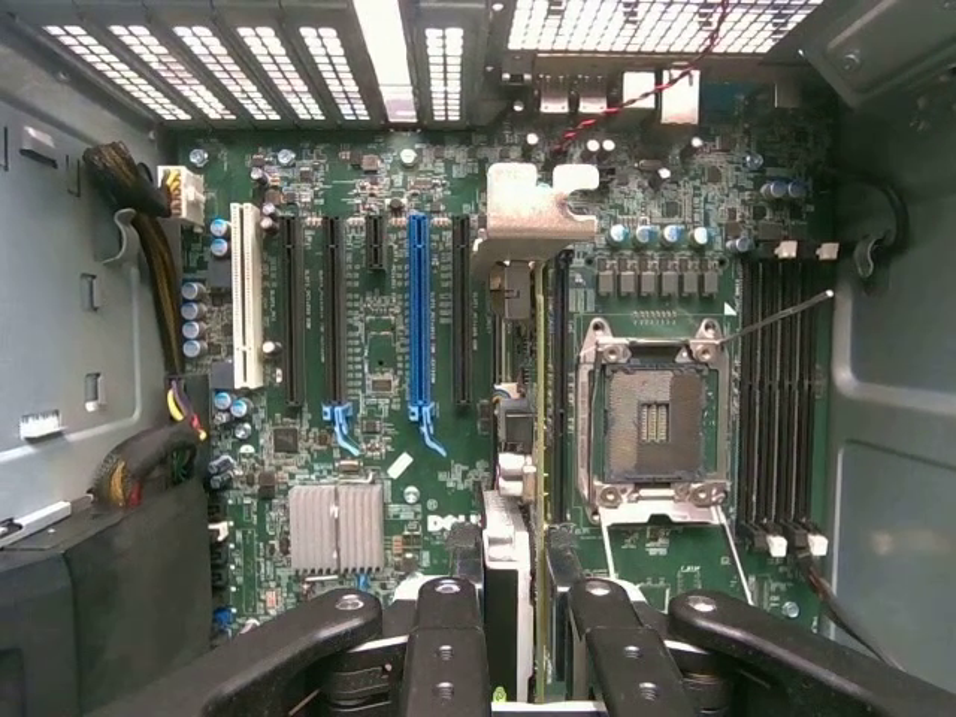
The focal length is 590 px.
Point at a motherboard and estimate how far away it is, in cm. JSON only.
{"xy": [410, 374], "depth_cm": 28.7}
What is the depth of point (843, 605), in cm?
29.0
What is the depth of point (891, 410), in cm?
25.9
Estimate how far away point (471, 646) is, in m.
0.088
